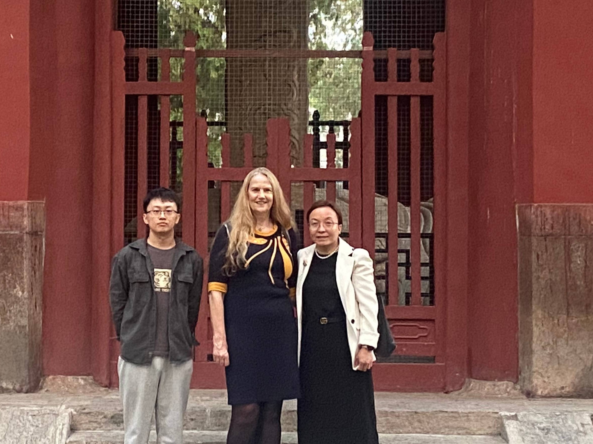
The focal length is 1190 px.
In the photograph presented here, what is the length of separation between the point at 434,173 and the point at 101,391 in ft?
7.83

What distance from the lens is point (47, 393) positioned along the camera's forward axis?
22.3 feet

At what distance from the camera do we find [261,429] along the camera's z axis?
5497 millimetres

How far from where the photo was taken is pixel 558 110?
22.1 feet

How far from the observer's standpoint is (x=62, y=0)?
7.01 metres

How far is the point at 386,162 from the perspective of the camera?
7565mm

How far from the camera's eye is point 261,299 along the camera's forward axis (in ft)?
17.7

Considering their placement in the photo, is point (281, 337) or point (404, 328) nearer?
point (281, 337)

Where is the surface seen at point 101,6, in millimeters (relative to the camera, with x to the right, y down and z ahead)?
(-1180, -1308, 7105)

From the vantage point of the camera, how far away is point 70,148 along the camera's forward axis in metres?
7.06

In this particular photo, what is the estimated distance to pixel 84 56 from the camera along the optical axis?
7.07 meters

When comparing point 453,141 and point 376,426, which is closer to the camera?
point 376,426

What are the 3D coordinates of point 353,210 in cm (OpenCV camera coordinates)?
(34, -7, 722)

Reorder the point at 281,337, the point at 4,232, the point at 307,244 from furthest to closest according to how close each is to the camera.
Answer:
the point at 307,244, the point at 4,232, the point at 281,337

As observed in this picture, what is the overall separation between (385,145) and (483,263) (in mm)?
1225

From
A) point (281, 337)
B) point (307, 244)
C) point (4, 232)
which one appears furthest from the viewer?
point (307, 244)

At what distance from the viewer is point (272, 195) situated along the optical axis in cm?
539

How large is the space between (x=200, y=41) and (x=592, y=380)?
12.9ft

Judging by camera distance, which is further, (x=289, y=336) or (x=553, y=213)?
(x=553, y=213)

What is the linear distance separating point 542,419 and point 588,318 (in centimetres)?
84

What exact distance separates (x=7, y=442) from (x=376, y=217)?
3.04m

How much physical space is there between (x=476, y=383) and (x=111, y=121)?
2674 mm

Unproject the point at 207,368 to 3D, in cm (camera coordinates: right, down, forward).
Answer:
(-54, 88, 715)
